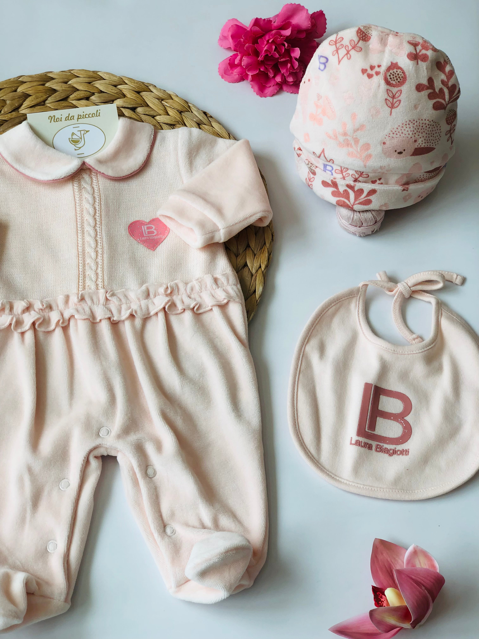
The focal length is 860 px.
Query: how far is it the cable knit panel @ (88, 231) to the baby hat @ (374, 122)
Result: 25.0 cm.
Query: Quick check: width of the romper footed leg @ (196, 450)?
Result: 11.1 cm.
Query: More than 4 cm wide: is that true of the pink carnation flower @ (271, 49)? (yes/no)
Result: Yes.
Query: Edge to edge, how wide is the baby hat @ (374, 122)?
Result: 12.5 cm.
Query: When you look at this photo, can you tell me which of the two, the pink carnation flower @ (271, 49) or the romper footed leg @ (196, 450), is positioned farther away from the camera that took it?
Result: The pink carnation flower.
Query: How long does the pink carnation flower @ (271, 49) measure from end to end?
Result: 11.0 cm.
